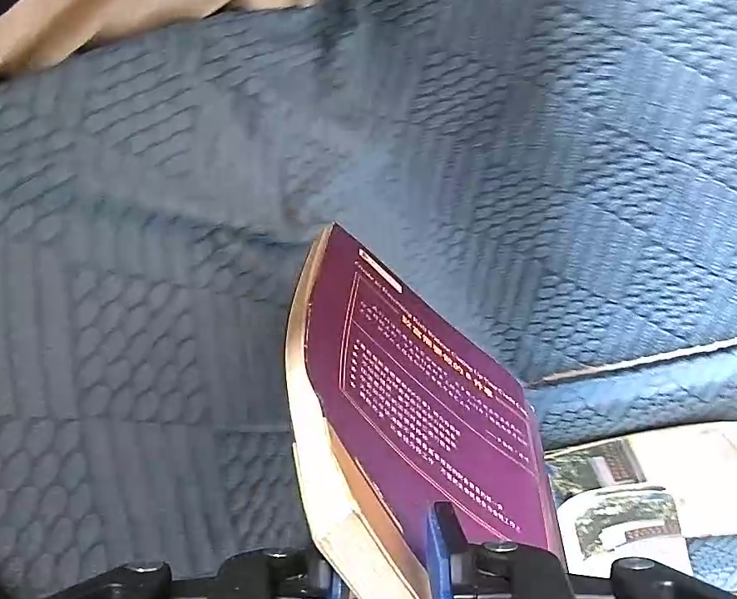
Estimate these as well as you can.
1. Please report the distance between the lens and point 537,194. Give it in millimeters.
about 433 mm
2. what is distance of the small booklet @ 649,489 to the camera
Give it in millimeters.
about 528 mm
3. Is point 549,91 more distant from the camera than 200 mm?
yep
